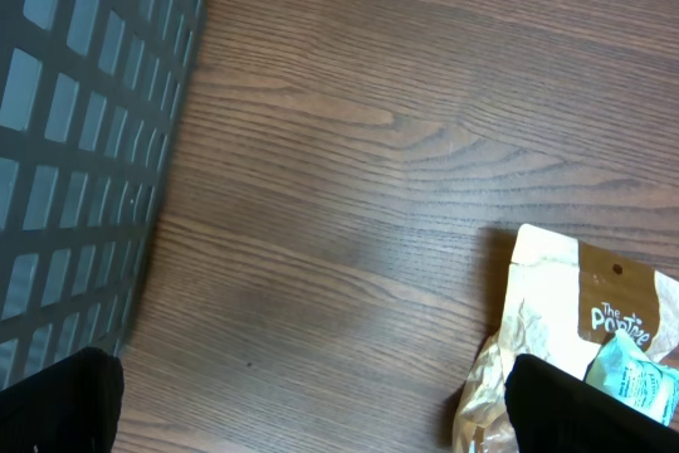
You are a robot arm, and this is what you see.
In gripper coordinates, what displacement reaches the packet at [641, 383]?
right by 19.6 cm, down by 11.4 cm, forward by 10.3 cm
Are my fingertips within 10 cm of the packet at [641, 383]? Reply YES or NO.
NO
